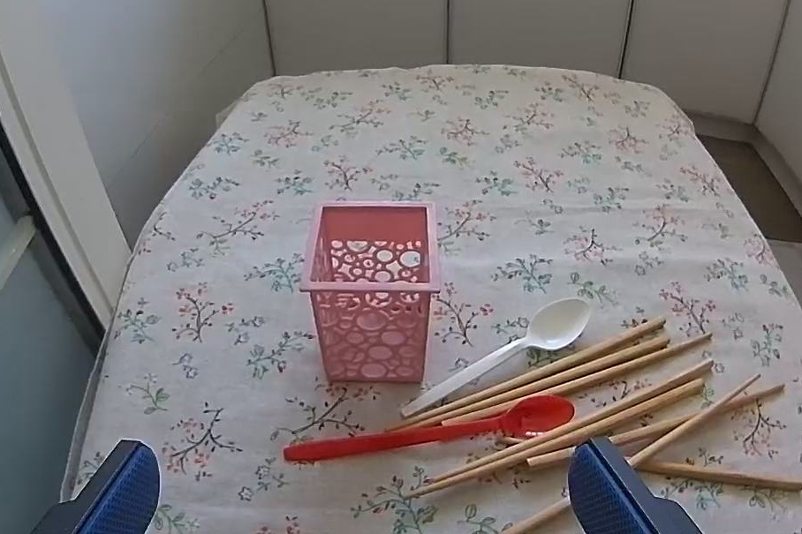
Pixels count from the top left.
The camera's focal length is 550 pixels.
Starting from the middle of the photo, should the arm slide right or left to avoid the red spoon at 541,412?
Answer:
left
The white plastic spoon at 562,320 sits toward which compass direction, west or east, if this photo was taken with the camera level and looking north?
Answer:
east
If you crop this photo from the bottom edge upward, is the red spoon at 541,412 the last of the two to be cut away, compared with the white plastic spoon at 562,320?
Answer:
no
